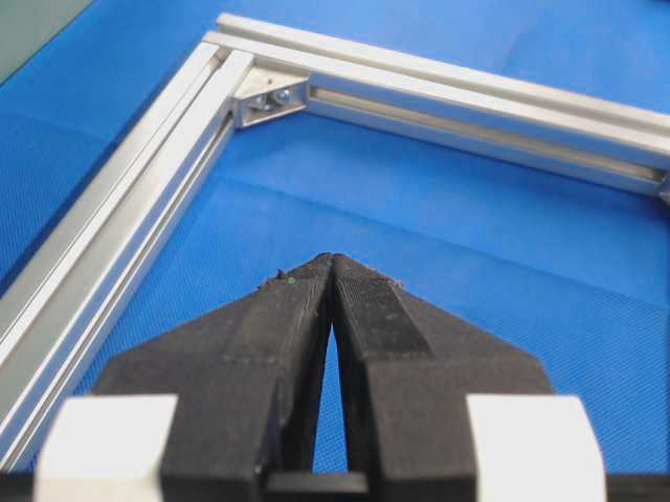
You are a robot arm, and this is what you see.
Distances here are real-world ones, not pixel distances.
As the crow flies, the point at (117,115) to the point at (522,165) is 20.5 centimeters.
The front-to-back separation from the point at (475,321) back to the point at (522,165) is 6.2 centimeters.
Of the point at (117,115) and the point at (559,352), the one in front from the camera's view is the point at (559,352).
